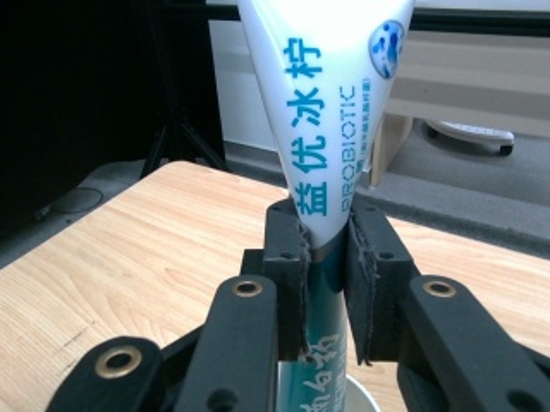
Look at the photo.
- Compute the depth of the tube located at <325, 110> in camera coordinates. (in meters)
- The camera is 0.078 meters from the tube located at <325, 110>.
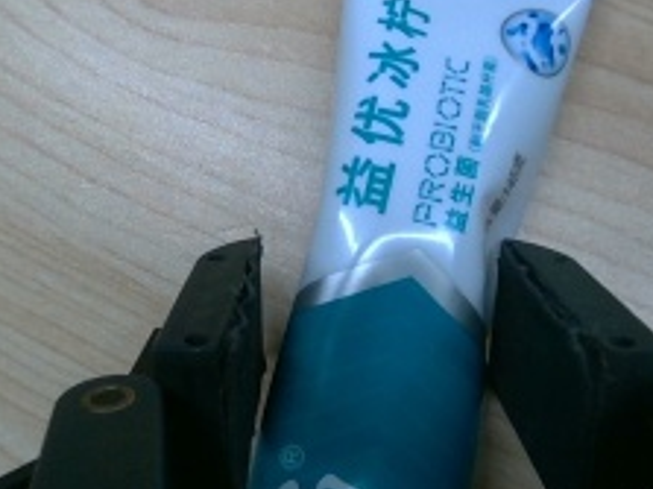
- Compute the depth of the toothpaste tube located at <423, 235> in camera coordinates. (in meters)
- The camera is 0.093 meters from the toothpaste tube located at <423, 235>.
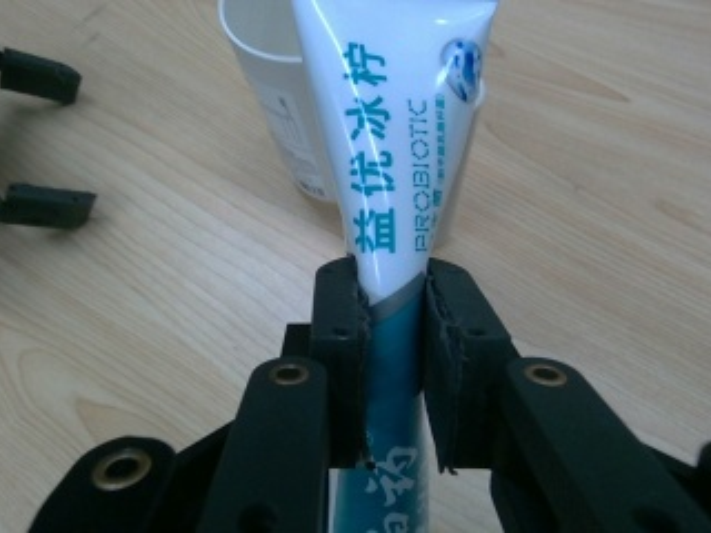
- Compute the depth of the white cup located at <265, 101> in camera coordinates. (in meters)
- The camera is 0.183 meters from the white cup located at <265, 101>.
